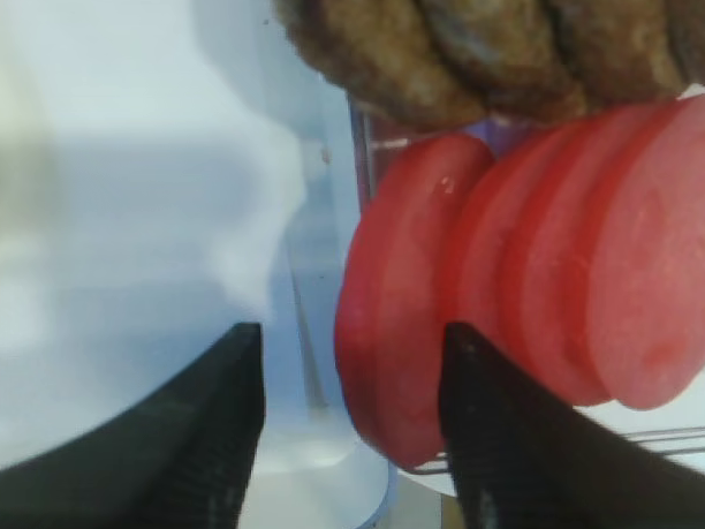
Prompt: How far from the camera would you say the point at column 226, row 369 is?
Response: It's 9.5 cm away.

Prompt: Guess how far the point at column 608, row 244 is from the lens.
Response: Its depth is about 13.0 cm.

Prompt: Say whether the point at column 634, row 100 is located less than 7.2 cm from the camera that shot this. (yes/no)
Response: No

